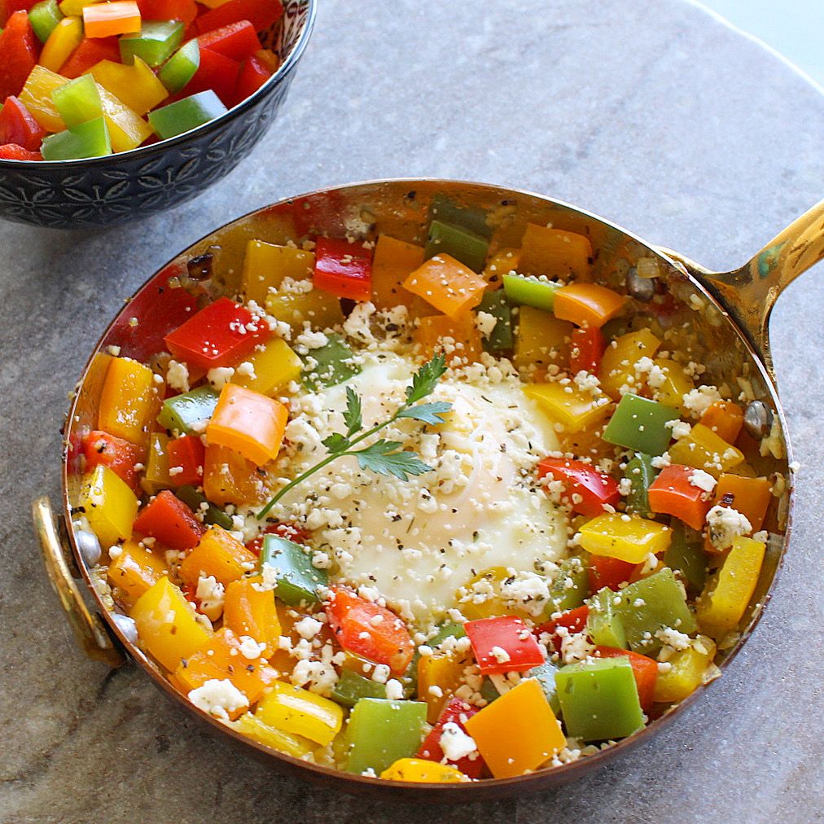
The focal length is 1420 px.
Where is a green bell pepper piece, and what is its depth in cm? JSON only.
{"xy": [599, 699], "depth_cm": 31.1}
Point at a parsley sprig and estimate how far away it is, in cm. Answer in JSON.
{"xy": [382, 448], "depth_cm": 34.2}
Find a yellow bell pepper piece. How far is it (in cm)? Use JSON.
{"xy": [517, 731], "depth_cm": 30.8}
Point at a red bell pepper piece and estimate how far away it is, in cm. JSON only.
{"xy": [217, 335], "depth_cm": 36.1}
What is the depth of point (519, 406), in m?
0.364
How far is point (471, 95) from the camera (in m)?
0.439
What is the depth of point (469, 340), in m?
0.373
